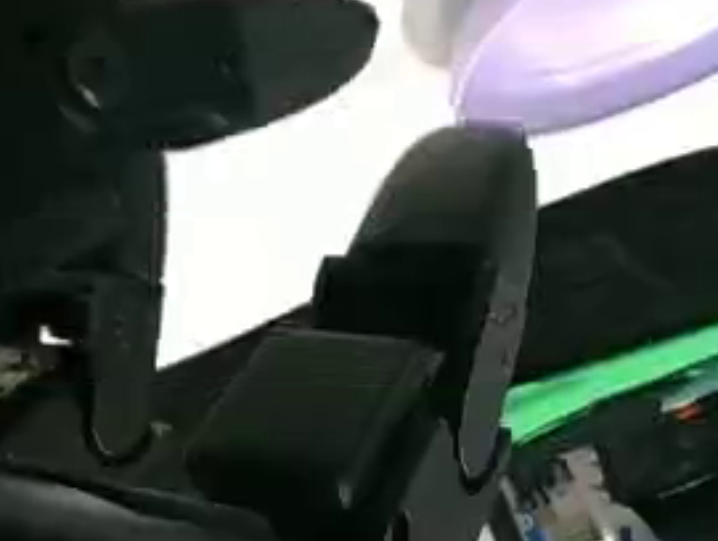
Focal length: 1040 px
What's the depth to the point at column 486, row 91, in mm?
359 millimetres
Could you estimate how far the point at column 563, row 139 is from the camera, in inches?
20.2 inches
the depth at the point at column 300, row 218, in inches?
17.4 inches
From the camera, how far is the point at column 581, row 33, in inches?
14.4 inches
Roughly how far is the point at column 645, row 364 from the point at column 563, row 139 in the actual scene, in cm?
54.6 centimetres
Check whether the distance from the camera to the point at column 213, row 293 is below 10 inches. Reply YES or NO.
NO
